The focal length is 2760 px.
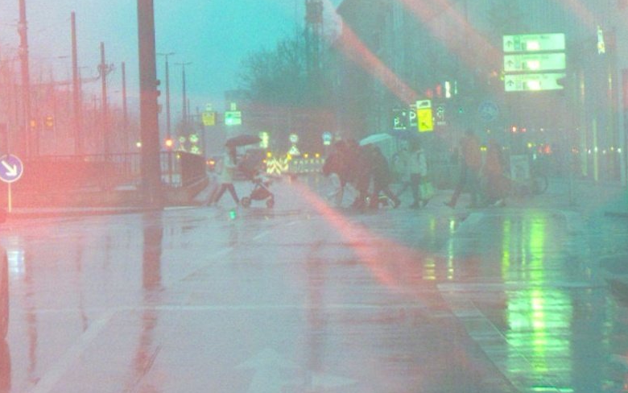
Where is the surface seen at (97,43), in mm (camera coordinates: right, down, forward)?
(-4870, -3421, 62197)

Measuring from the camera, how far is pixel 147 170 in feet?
204

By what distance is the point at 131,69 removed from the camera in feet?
204

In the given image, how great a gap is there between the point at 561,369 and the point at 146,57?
2179cm

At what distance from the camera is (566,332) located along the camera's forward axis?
79222 mm

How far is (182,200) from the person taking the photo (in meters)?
62.3

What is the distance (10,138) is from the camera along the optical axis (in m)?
62.0

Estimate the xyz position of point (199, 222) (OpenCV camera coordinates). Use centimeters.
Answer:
(-259, 59, 6243)

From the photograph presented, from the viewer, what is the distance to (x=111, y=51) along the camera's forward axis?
204 feet

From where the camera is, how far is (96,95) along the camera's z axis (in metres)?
62.3

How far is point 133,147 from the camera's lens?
6218cm

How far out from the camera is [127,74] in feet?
204

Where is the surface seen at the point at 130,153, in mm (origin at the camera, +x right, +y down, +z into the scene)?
(-4155, -971, 62323)
